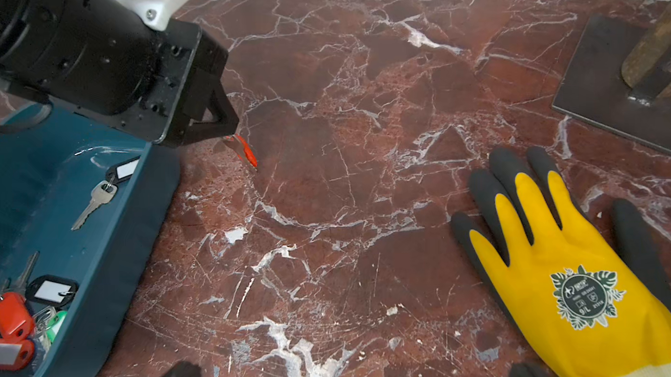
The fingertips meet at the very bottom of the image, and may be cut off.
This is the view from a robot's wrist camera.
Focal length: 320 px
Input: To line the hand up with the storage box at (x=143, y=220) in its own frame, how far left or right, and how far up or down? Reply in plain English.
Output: To line the gripper up with the storage box at (x=143, y=220) in its own frame, it should move 18.4 cm left and 5.7 cm down.
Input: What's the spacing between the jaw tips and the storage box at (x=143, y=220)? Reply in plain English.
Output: From the end effector fingertips to the storage box at (x=143, y=220) it is 26.1 cm.
